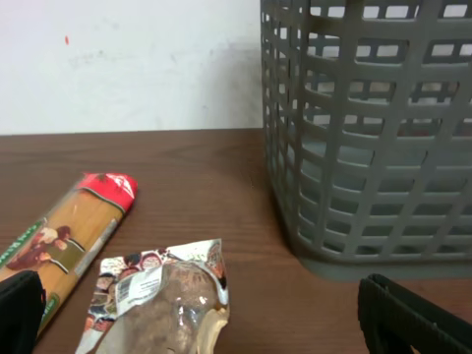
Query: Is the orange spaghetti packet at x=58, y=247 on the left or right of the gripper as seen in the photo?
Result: left
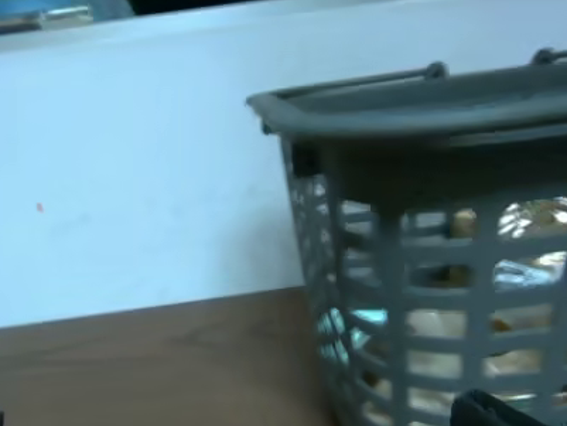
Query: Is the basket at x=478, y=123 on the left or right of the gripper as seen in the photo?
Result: right
